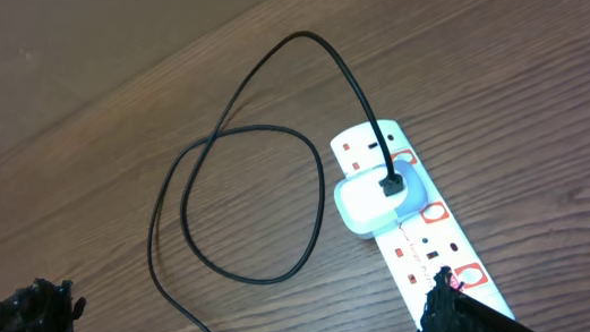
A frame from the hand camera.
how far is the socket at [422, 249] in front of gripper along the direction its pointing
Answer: 17.0 centimeters
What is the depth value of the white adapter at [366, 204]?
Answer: 29.5 centimeters
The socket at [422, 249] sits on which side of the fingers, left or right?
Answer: right
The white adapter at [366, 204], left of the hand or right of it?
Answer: right
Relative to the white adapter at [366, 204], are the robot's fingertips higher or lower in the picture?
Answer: lower
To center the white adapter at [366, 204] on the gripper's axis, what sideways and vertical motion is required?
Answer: 9.3 centimeters right; 7.8 centimeters down
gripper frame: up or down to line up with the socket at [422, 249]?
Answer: down
